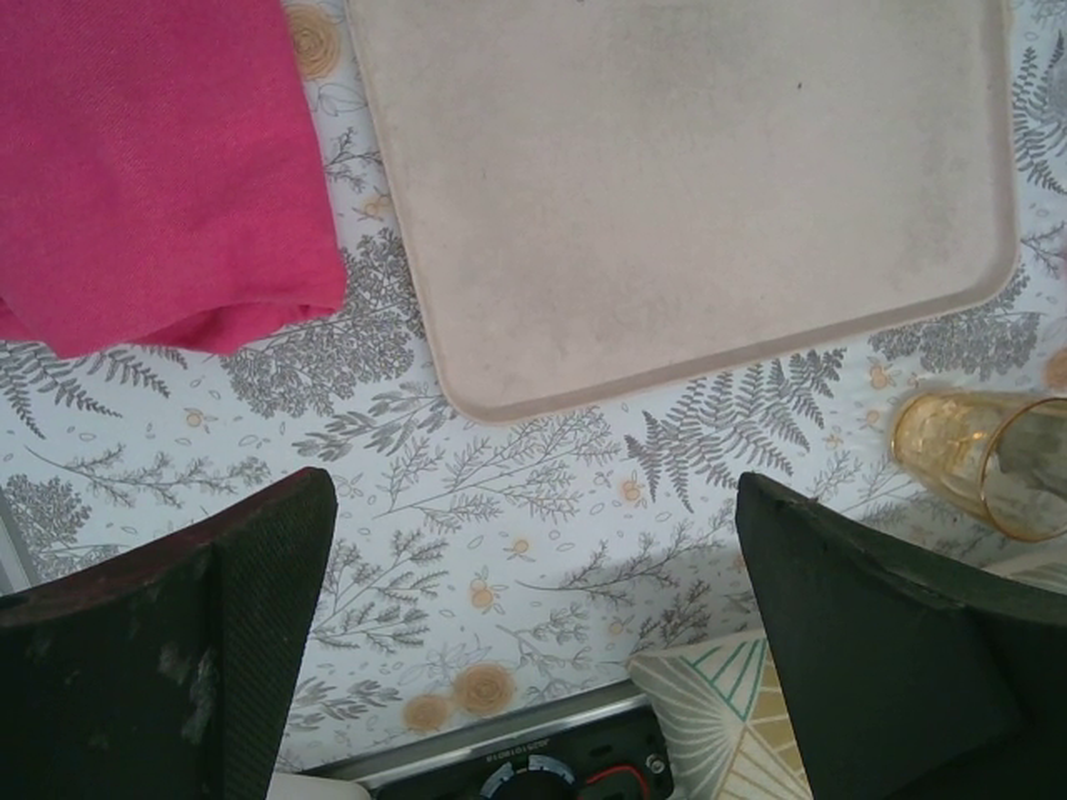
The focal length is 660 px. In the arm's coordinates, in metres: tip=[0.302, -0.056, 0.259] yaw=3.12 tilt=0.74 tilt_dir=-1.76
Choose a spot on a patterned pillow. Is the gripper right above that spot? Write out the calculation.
Patterned pillow: at (712, 690)
Going straight down, the gripper lands at: (477, 375)
Gap right in the image ~ 0.122 m
Gap up in the image ~ -0.169 m
Image right, in the arm's axes = (cos(yaw), sin(yaw)) = (cos(3.12), sin(3.12)) = (-1.000, 0.022)
Image up, in the arm's axes = (-sin(yaw), cos(yaw)) = (-0.022, -1.000)
Move = gap right * image right + gap up * image up = 0.122 * (-1.000, 0.022) + (-0.169) * (-0.022, -1.000) = (-0.118, 0.172) m
Target = tip + move = (0.302, -0.056) + (-0.118, 0.172) = (0.184, 0.116) m
Length of the move = sqrt((-0.118)**2 + 0.172**2) = 0.209 m
Lined up (within 0.02 m)? 0.209 >= 0.02, so no
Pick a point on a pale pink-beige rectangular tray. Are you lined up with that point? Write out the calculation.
Pale pink-beige rectangular tray: at (651, 192)
Going straight down, the gripper lands at: (477, 375)
Gap right in the image ~ 0.105 m
Gap up in the image ~ 0.107 m
Image right, in the arm's axes = (cos(yaw), sin(yaw)) = (cos(3.12), sin(3.12)) = (-1.000, 0.022)
Image up, in the arm's axes = (-sin(yaw), cos(yaw)) = (-0.022, -1.000)
Move = gap right * image right + gap up * image up = 0.105 * (-1.000, 0.022) + 0.107 * (-0.022, -1.000) = (-0.107, -0.105) m
Target = tip + move = (0.302, -0.056) + (-0.107, -0.105) = (0.195, -0.161) m
Length of the move = sqrt((-0.107)**2 + (-0.105)**2) = 0.150 m
Lined up (within 0.02 m)? 0.150 >= 0.02, so no
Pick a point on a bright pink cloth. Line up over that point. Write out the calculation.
Bright pink cloth: at (169, 220)
Going straight down, the gripper lands at: (477, 375)
Gap right in the image ~ -0.149 m
Gap up in the image ~ 0.083 m
Image right, in the arm's axes = (cos(yaw), sin(yaw)) = (cos(3.12), sin(3.12)) = (-1.000, 0.022)
Image up, in the arm's axes = (-sin(yaw), cos(yaw)) = (-0.022, -1.000)
Move = gap right * image right + gap up * image up = -0.149 * (-1.000, 0.022) + 0.083 * (-0.022, -1.000) = (0.147, -0.086) m
Target = tip + move = (0.302, -0.056) + (0.147, -0.086) = (0.449, -0.142) m
Length of the move = sqrt(0.147**2 + (-0.086)**2) = 0.170 m
Already lined up (within 0.02 m)? 0.170 >= 0.02, so no
